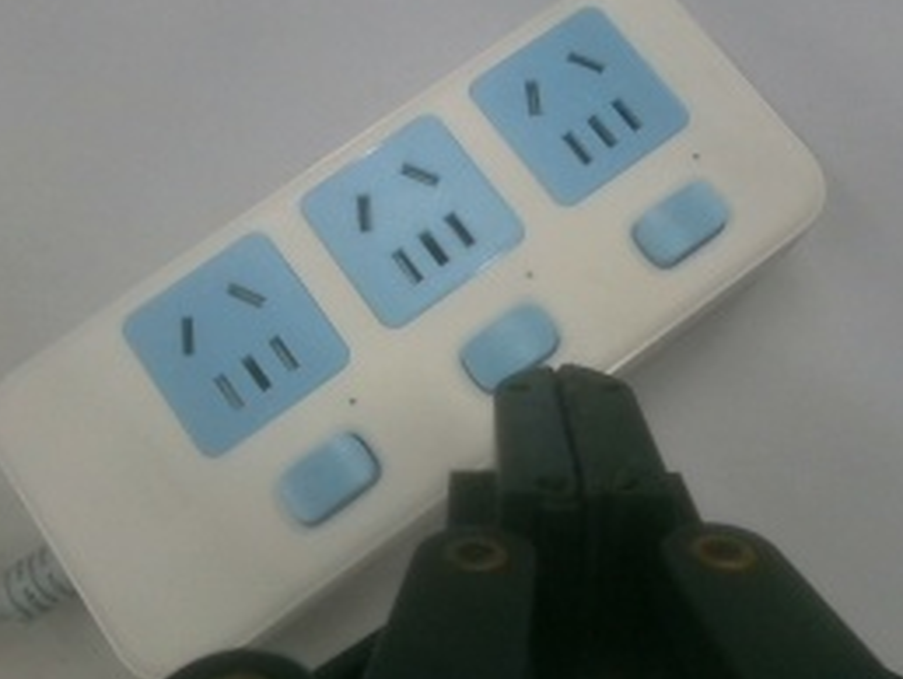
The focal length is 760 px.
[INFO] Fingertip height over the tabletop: 6.1 centimetres
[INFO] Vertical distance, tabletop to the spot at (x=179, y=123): 0.0 centimetres
